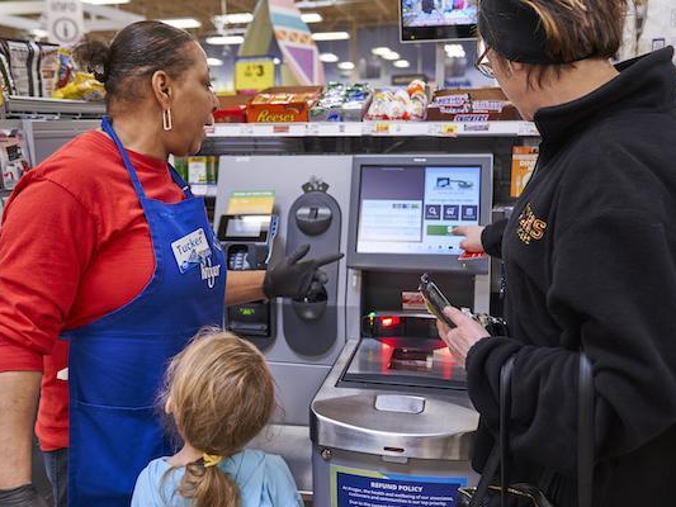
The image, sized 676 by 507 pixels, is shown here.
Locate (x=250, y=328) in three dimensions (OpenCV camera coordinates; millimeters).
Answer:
(-282, 243, 2121)

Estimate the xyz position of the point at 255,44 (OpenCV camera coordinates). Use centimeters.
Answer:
(-47, -118, 372)

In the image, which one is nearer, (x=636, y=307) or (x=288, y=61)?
(x=636, y=307)

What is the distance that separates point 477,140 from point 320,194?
30.9 inches

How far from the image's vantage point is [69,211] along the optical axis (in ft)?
4.23

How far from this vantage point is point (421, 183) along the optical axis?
6.91 feet

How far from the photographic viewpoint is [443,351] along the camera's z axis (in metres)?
1.97

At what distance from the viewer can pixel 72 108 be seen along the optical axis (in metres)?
2.62

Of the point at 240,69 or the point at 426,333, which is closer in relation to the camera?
the point at 426,333

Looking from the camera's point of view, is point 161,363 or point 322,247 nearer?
point 161,363

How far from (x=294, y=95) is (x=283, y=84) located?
4.44 ft

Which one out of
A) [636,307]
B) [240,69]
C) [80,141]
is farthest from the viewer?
[240,69]

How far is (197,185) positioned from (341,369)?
1.13 metres

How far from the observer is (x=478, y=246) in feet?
5.87

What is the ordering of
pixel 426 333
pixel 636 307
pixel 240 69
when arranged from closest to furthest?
pixel 636 307 → pixel 426 333 → pixel 240 69

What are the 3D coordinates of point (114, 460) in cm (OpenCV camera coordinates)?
(-50, 47, 148)

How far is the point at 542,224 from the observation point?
3.37 ft

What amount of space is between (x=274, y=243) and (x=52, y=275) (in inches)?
37.6

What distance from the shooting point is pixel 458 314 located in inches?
49.4

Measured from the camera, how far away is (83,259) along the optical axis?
1323 mm

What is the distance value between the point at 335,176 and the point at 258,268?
0.40 m

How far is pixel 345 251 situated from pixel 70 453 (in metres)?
0.99

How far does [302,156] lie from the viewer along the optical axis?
2242 mm
